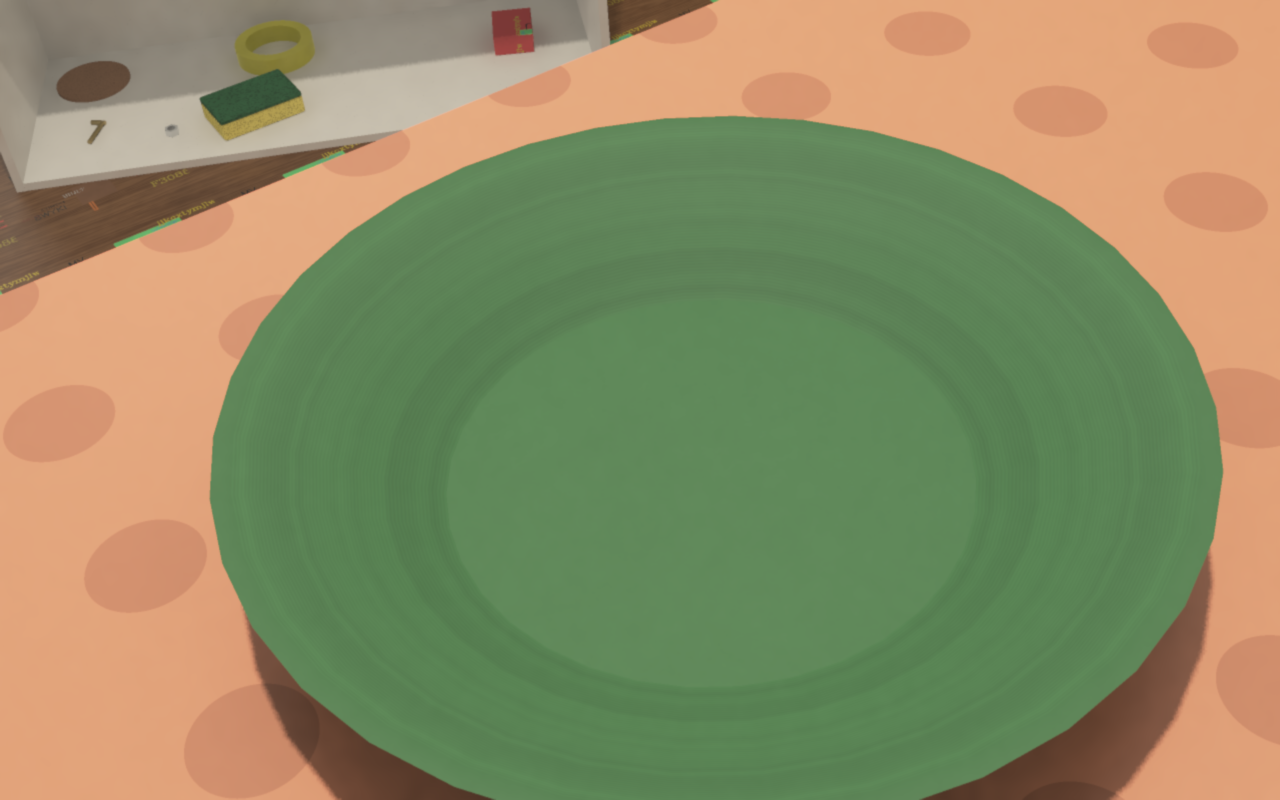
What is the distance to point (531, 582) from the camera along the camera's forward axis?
0.760 feet

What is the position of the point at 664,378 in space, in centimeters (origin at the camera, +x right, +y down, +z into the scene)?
(0.4, -0.4, 26.3)

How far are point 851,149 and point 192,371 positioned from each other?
12.7 cm

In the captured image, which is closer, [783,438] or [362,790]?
[362,790]

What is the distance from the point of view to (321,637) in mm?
207

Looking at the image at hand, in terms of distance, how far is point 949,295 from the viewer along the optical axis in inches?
10.42

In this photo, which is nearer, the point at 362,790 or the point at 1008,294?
the point at 362,790

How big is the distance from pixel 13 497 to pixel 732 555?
0.398ft

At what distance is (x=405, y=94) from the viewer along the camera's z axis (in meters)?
2.023

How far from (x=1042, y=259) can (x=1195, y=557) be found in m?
0.069

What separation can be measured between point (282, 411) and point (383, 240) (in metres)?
0.042

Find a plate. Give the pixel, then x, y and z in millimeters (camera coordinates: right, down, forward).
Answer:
[716, 468], at (12, 11, 247)

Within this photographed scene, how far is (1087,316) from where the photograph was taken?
0.249m

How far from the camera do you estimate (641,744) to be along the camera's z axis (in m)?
0.200

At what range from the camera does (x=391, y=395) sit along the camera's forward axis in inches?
10.01

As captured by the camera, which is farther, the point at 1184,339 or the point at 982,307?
the point at 982,307

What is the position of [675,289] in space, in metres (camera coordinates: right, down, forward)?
(0.006, -0.020, 0.278)

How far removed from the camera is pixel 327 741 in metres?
0.218
